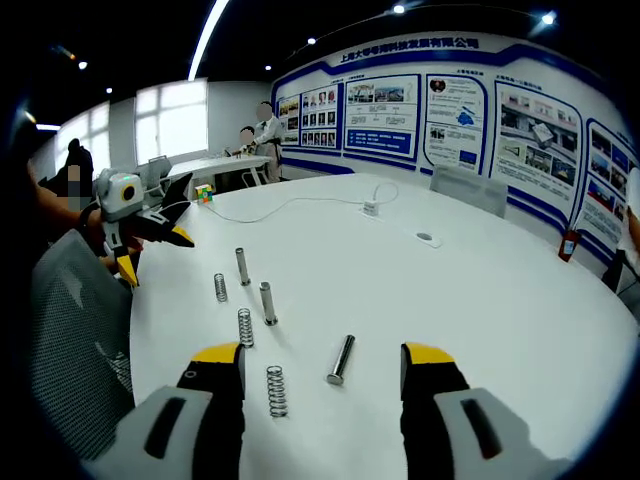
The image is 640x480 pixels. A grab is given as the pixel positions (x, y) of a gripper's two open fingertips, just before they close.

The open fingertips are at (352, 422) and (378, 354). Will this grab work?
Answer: No

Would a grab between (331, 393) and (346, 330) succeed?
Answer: Yes

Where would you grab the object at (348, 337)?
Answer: [[327, 355], [358, 363]]

